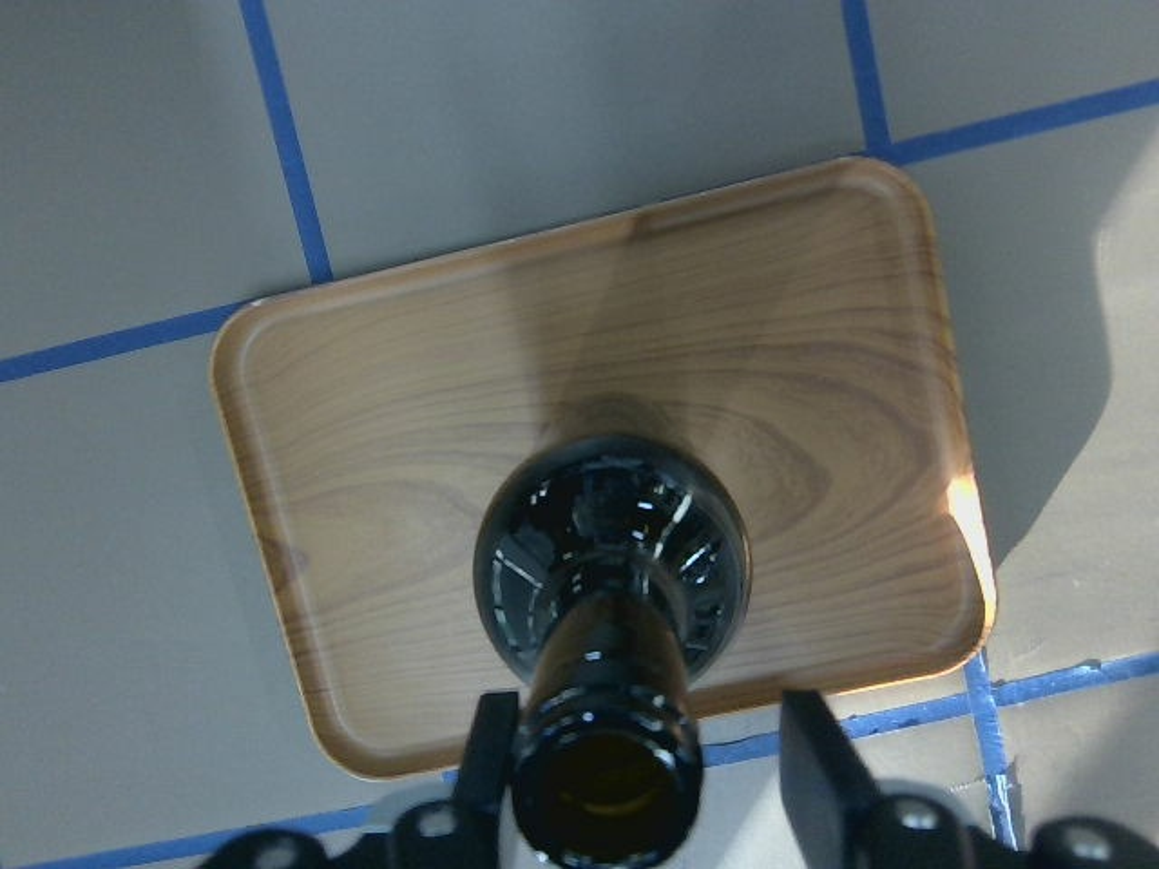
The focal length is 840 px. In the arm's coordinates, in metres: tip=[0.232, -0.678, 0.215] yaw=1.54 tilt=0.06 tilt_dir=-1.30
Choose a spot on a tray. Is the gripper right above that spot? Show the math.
Tray: pixel (419, 419)
Where the gripper would land: (642, 507)
Gap right in the image ≈ -0.097 m
Gap up in the image ≈ 0.039 m
Image right, in the arm's axes = (cos(yaw), sin(yaw)) = (cos(1.54), sin(1.54)) = (0.031, 1.000)
Image up, in the arm's axes = (-sin(yaw), cos(yaw)) = (-1.000, 0.031)
Move = gap right × image right + gap up × image up = -0.097 × (0.031, 1.000) + 0.039 × (-1.000, 0.031) = (-0.042, -0.096) m
Goal = tip + move = (0.232, -0.678) + (-0.042, -0.096) = (0.190, -0.774) m
Distance to move = √((-0.042)² + (-0.096)²) = 0.105 m
Lined up (within 0.02 m)? 0.105 ≥ 0.02, so no
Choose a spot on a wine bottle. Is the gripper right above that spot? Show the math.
Wine bottle: pixel (609, 563)
Where the gripper would land: (642, 507)
Gap right in the image ≈ -0.008 m
Gap up in the image ≈ 0.027 m (measured in the arm's xy plane; from this camera angle, the point appears below the landing spot)
Image right, in the arm's axes = (cos(yaw), sin(yaw)) = (cos(1.54), sin(1.54)) = (0.031, 1.000)
Image up, in the arm's axes = (-sin(yaw), cos(yaw)) = (-1.000, 0.031)
Move = gap right × image right + gap up × image up = -0.008 × (0.031, 1.000) + 0.027 × (-1.000, 0.031) = (-0.027, -0.007) m
Goal = tip + move = (0.232, -0.678) + (-0.027, -0.007) = (0.205, -0.685) m
Distance to move = √((-0.027)² + (-0.007)²) = 0.028 m
Lined up (within 0.02 m)? 0.028 ≥ 0.02, so no
